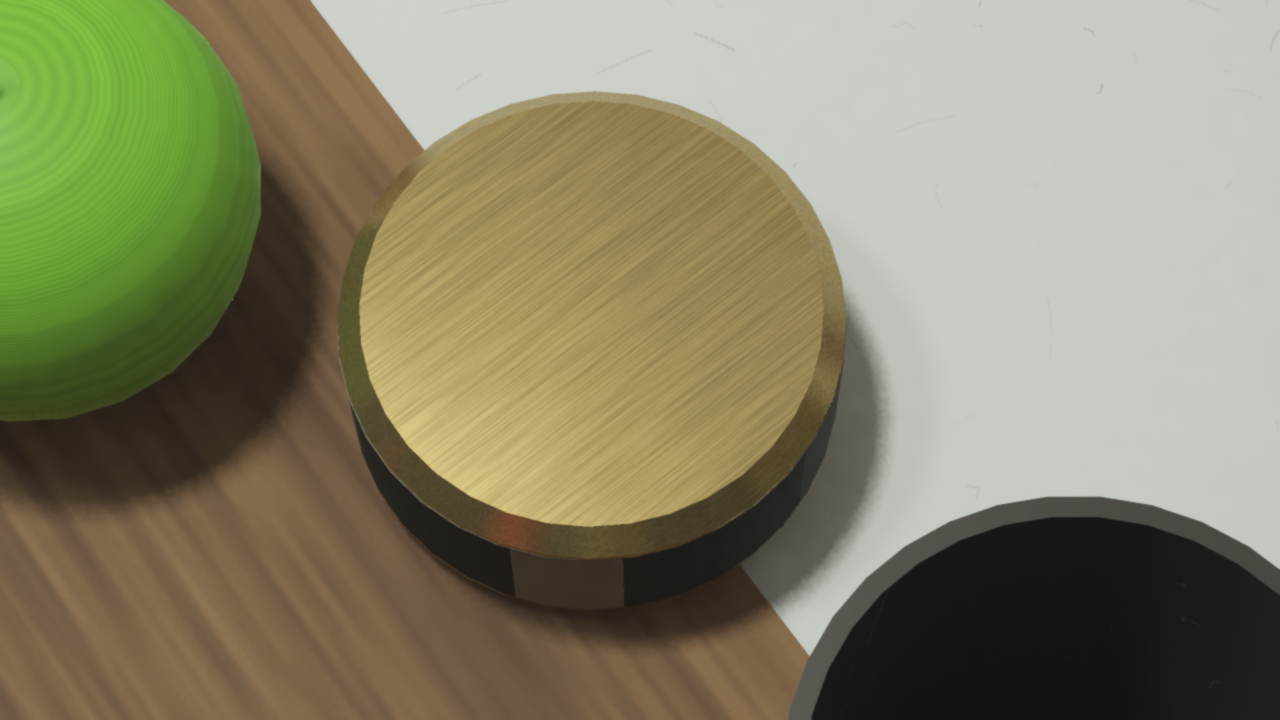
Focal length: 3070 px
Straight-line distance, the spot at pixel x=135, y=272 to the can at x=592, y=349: 7.5 centimetres.
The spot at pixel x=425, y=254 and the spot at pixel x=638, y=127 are 4.3 centimetres apart.
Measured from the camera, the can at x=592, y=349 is 50.6 centimetres away.
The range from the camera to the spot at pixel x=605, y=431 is 50.1 centimetres.
